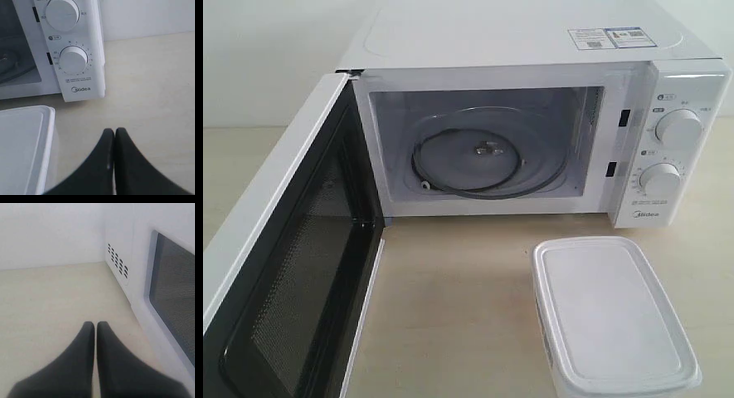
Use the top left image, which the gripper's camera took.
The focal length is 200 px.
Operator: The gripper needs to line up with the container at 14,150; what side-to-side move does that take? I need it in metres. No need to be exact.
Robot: Left by 0.13 metres
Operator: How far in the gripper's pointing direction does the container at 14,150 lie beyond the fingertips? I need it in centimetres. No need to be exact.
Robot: Approximately 12 centimetres
